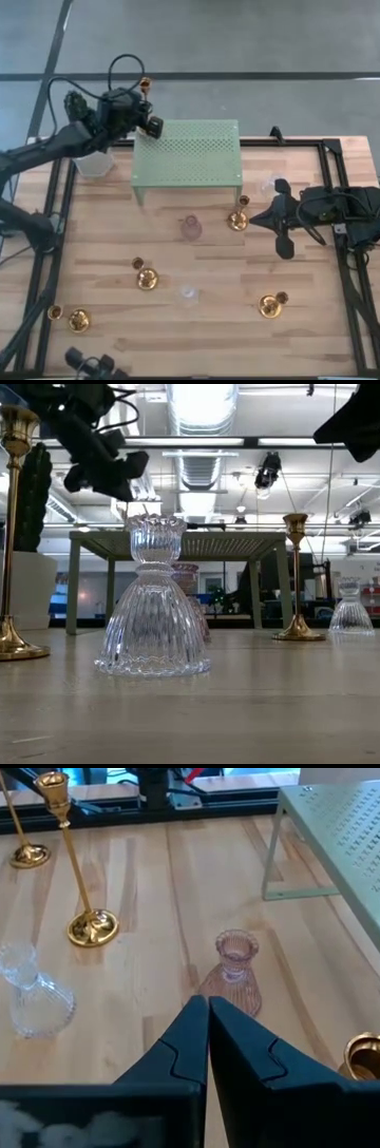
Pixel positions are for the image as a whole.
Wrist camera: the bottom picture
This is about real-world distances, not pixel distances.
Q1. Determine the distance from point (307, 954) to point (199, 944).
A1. Roughly 13.3 centimetres

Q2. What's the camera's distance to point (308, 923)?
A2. Roughly 45.5 centimetres

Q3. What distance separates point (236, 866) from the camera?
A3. Roughly 54.1 centimetres

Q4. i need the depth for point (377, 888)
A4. Roughly 26.3 centimetres

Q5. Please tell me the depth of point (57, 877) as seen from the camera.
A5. Roughly 52.7 centimetres

